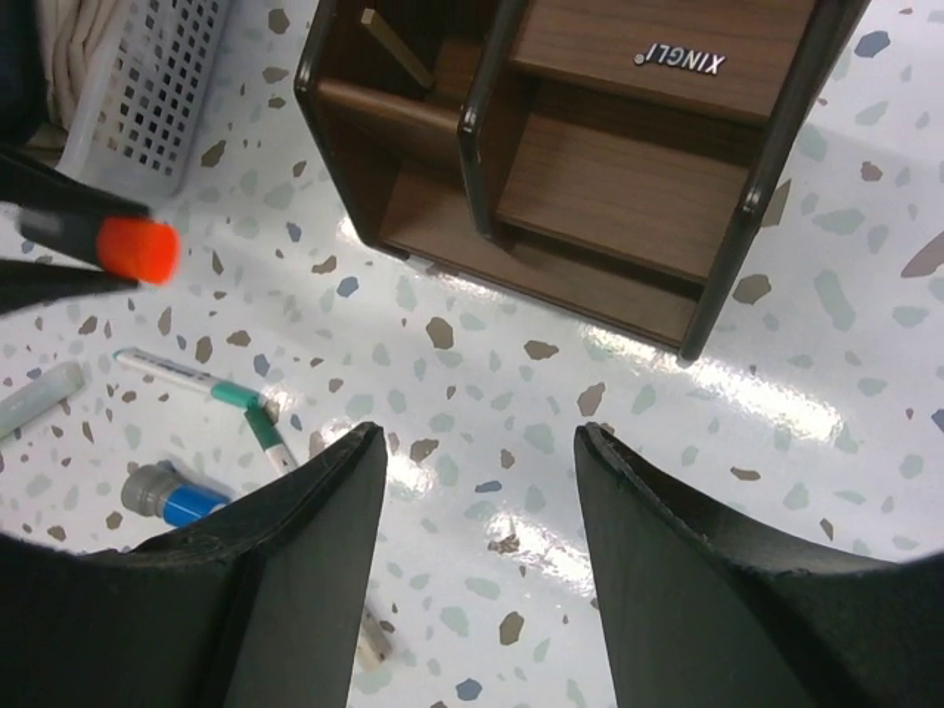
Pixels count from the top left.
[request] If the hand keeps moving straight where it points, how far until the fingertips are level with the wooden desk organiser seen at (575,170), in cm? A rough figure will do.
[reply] 13 cm more.
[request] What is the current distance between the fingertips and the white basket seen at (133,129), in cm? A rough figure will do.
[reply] My estimate: 33 cm.
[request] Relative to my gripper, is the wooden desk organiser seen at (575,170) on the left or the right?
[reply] I'm going with right.
